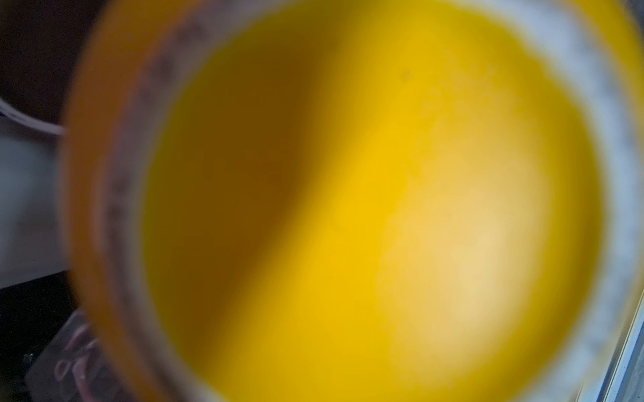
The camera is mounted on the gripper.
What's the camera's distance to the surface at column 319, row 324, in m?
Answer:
About 0.086m from the camera.
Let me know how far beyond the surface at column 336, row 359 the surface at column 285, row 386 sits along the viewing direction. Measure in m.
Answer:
The surface at column 285, row 386 sits 0.024m further back.
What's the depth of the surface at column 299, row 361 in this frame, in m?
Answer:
Around 0.094m.
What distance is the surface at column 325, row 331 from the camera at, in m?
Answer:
Depth: 0.082m.
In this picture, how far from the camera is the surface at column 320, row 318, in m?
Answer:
Its depth is about 0.095m.
